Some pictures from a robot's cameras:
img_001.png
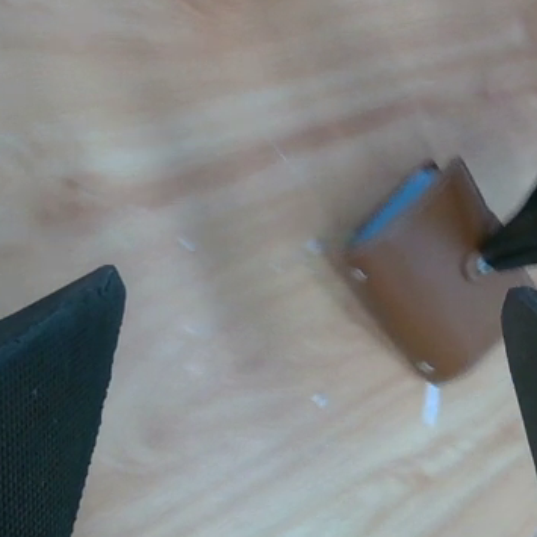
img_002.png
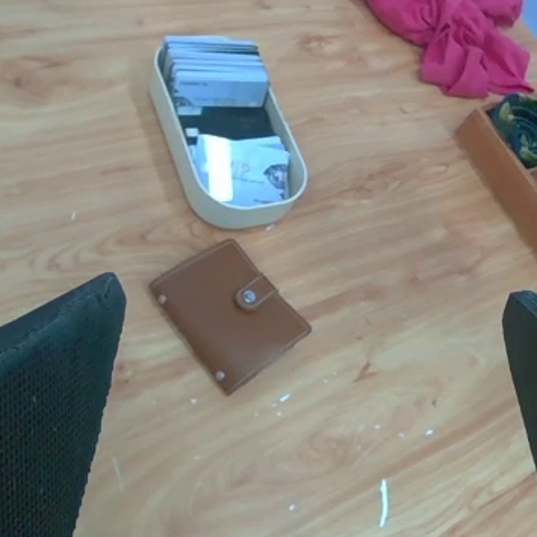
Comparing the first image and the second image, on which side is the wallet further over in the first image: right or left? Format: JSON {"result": "right"}
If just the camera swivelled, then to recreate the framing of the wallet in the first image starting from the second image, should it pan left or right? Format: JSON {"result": "left"}
